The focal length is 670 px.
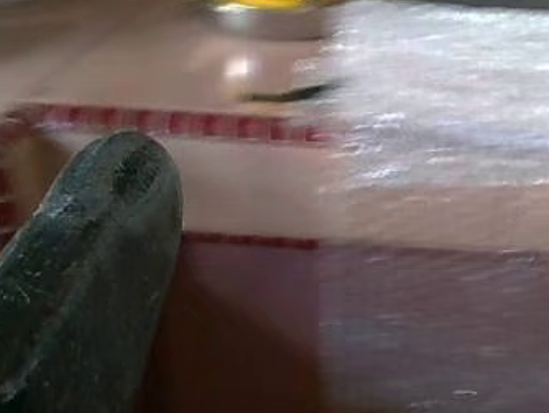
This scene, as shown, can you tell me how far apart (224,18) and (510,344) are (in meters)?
0.316

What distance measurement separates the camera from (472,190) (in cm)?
35.5

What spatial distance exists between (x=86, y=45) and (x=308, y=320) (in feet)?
0.855

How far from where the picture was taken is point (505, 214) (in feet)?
1.179

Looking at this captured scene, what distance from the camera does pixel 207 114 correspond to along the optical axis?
1.303 ft

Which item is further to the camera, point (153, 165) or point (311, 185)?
point (311, 185)

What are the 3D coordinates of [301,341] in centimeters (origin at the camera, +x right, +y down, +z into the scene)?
(2.0, 9.7, 49.1)

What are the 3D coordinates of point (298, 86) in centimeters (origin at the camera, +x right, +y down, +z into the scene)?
(1.5, -7.6, 41.2)

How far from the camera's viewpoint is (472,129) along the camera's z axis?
350 mm

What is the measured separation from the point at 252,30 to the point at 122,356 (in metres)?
0.448

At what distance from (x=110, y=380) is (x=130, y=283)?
11 mm

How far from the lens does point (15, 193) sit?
1.276ft

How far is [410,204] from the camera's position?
1.201 feet

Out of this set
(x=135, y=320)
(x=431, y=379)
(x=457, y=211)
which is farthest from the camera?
(x=431, y=379)

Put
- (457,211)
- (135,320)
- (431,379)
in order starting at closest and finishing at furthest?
(135,320), (457,211), (431,379)

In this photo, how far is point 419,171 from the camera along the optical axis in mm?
356

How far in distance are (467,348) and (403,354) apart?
4.6 centimetres

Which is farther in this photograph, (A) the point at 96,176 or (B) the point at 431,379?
(B) the point at 431,379

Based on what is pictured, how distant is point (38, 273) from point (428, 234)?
327 mm

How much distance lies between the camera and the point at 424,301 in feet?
1.386

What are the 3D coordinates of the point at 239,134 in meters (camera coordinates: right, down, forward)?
(-0.020, -0.043, 0.386)

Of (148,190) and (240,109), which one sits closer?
(148,190)

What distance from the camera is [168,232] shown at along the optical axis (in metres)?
0.095
